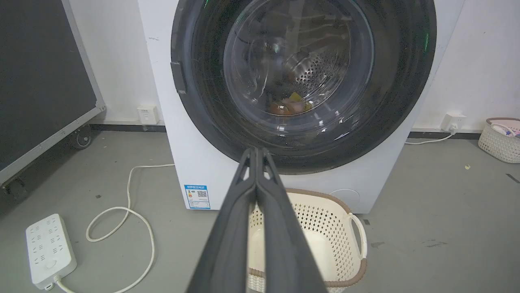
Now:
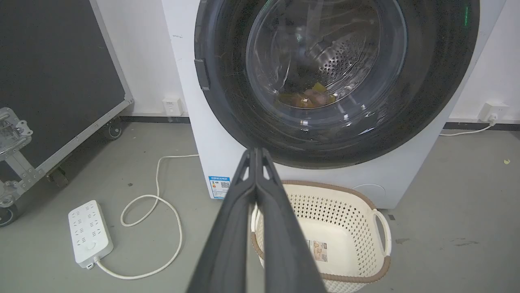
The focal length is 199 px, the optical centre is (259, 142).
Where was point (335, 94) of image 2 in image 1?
[311, 101]
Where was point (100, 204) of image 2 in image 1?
[63, 217]
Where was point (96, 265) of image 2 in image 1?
[55, 285]
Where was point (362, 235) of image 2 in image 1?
[339, 240]
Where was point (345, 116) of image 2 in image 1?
[320, 122]
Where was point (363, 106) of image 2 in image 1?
[337, 112]
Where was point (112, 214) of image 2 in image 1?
[77, 229]
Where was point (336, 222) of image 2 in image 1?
[314, 228]
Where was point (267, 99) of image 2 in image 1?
[245, 105]
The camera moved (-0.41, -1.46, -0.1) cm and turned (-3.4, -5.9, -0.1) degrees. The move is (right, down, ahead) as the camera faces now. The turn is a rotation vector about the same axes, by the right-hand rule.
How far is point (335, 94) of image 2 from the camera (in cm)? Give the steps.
Same point in image 1: (311, 101)
Lens distortion: small
Without the rotation = (311, 101) rotated by (3.4, 5.9, 0.1) degrees = (335, 87)
Shift in y = 87 - 94 = -7 px, too small to triangulate
Depth by eye ~ 45.7 cm
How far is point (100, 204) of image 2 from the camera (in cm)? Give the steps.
Same point in image 1: (63, 217)
Lens distortion: too large to triangulate
Depth by eye ~ 73.5 cm
